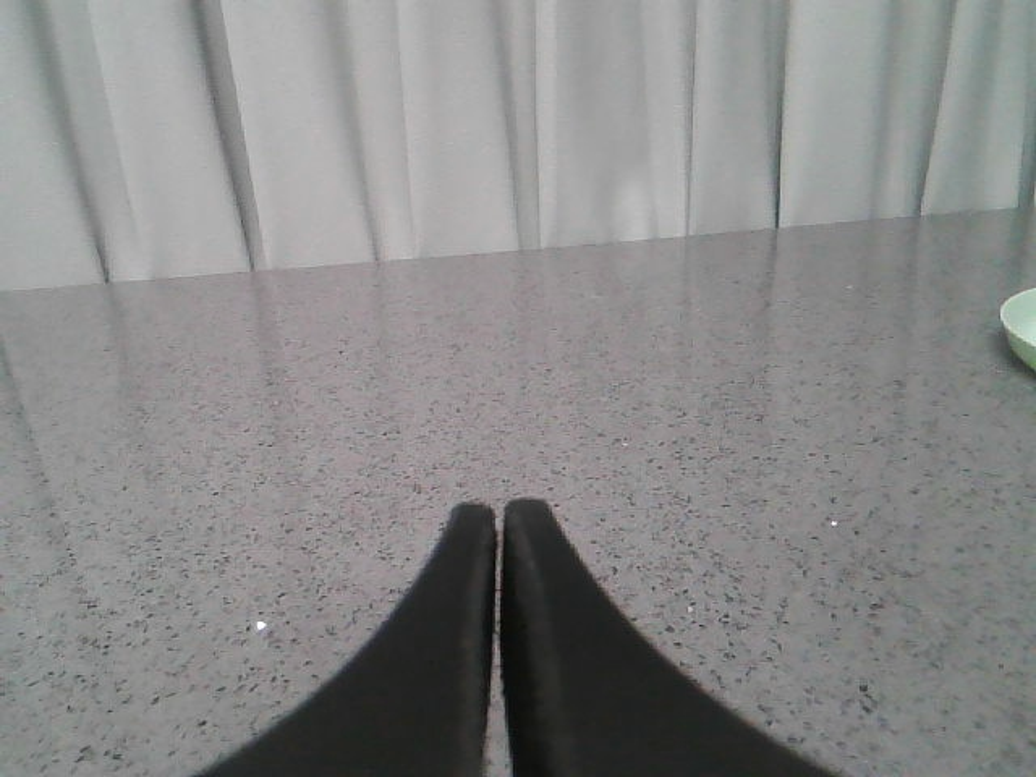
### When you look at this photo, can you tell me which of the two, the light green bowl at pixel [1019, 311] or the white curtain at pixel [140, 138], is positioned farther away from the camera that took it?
The white curtain

